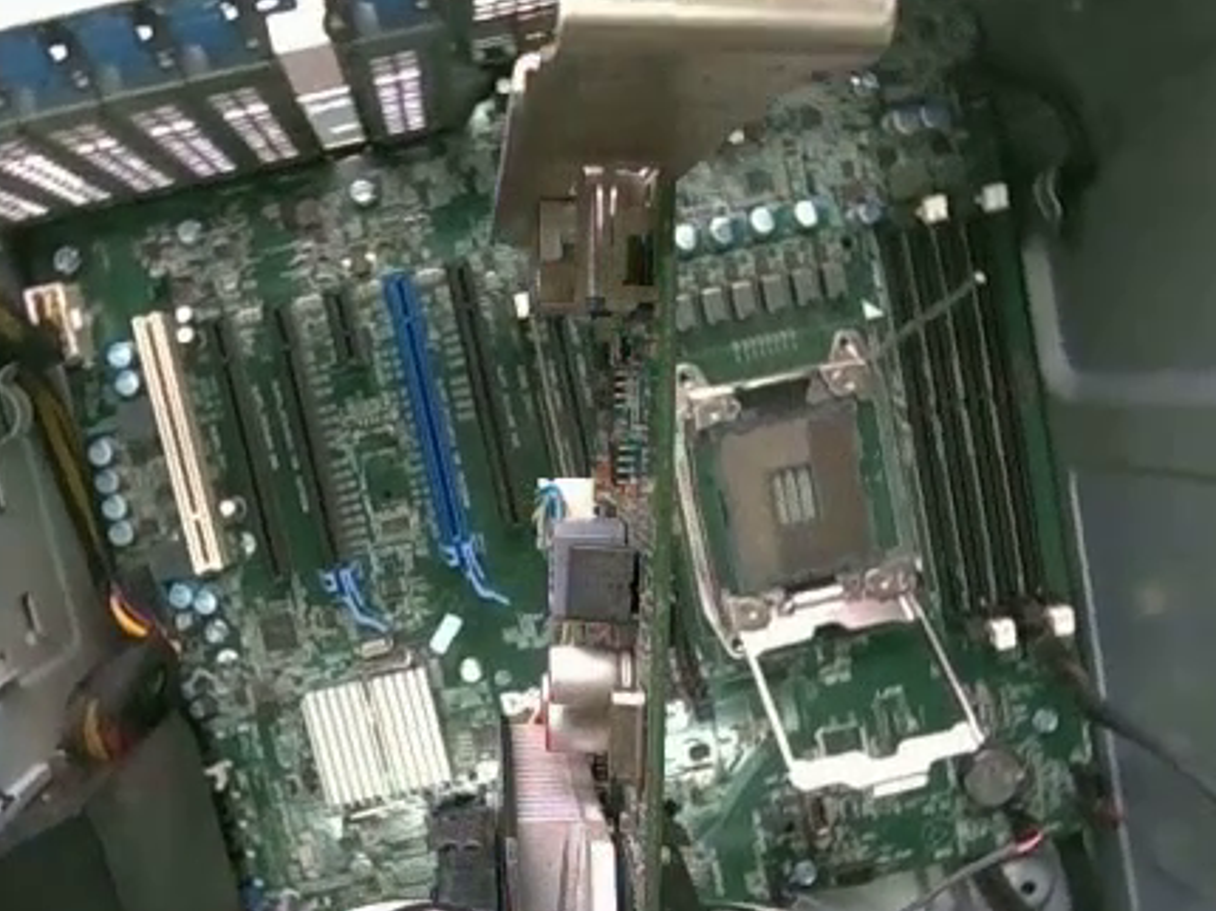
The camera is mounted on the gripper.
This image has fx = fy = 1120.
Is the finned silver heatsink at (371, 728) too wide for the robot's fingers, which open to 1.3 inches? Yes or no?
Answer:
yes
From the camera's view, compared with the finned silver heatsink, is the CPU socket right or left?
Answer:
right
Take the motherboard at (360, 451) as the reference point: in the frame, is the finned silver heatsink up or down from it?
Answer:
down
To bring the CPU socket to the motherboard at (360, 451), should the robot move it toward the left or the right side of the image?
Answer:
left
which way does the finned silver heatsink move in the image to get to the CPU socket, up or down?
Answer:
up
